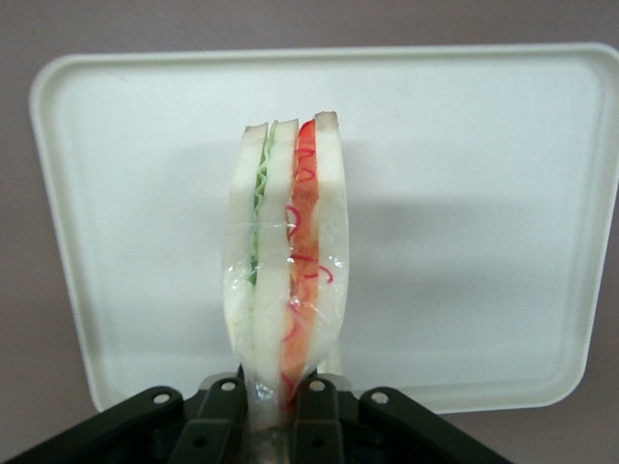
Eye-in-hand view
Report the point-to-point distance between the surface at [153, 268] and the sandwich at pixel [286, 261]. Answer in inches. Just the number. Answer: 7
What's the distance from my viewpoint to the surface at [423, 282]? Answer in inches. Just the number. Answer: 11
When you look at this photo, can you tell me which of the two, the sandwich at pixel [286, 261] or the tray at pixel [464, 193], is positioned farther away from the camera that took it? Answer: tray
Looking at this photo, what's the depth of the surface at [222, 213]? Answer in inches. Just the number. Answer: 10
